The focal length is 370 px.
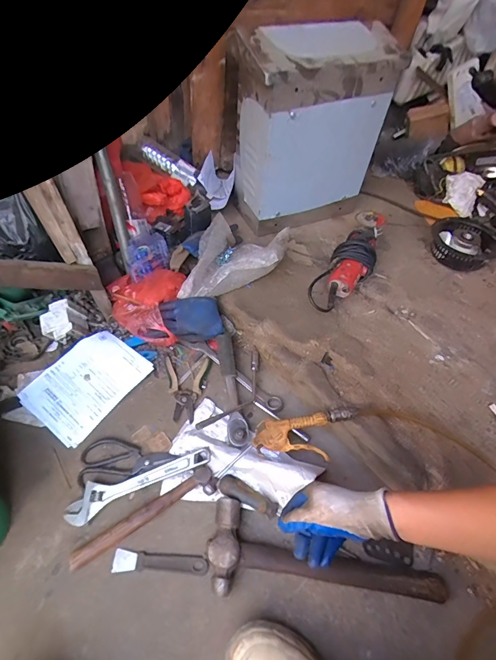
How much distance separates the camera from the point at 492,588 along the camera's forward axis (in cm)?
56.0

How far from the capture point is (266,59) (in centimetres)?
66.8

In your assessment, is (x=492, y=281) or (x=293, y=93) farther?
(x=492, y=281)

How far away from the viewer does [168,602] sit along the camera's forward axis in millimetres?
545

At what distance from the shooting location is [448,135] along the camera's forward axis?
1122mm

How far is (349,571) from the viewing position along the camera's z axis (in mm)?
561

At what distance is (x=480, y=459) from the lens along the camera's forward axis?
2.090ft

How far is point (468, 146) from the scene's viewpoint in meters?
1.091

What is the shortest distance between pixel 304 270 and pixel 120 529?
2.124ft

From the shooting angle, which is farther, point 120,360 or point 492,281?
point 492,281

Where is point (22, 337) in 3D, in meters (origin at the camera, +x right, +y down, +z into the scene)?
(-0.481, 0.016, 0.785)

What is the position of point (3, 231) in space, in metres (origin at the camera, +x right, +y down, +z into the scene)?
(-0.436, -0.176, 0.655)

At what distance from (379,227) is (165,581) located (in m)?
0.844

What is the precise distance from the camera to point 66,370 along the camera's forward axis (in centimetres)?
73.0

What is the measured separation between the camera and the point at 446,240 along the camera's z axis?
922 mm

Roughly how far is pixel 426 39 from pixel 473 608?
152.6cm

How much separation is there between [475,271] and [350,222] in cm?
33.1

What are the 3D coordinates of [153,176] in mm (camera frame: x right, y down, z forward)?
(-249, -406, 973)

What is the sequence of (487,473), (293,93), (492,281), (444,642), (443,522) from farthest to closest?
1. (492,281)
2. (293,93)
3. (487,473)
4. (444,642)
5. (443,522)

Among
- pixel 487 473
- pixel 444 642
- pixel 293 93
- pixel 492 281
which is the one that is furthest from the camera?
pixel 492 281

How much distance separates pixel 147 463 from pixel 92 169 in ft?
1.825

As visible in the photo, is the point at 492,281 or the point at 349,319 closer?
the point at 349,319

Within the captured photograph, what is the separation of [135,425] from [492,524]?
566mm
